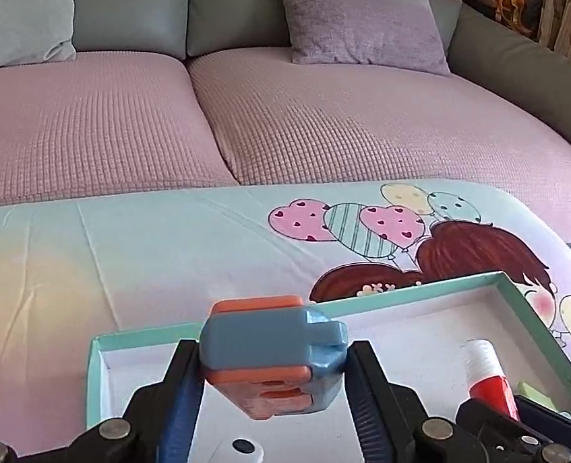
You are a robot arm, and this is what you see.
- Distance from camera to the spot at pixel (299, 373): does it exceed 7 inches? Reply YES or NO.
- NO.
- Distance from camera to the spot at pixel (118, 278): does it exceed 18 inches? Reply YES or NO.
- NO.
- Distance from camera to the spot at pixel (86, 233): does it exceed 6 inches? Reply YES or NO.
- YES.
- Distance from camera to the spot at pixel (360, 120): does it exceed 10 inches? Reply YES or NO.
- YES.
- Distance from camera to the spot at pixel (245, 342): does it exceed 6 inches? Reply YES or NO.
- NO.
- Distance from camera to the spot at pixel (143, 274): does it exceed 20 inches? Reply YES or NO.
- NO.
